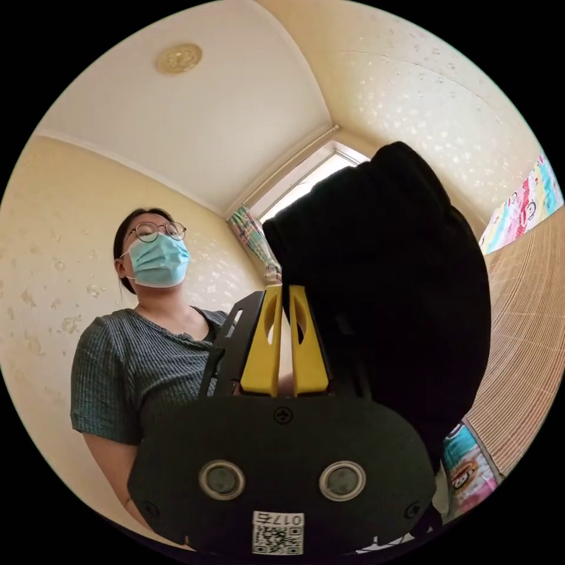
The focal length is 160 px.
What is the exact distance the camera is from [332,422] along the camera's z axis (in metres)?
0.04

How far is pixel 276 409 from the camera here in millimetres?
46

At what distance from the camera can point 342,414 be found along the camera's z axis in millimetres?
43

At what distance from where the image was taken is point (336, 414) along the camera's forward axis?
4.4cm

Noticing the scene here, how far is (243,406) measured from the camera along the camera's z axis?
1.84 inches

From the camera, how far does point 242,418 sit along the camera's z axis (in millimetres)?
43

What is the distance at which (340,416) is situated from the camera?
0.141ft

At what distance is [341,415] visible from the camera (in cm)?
4.3

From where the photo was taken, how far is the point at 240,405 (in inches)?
1.86
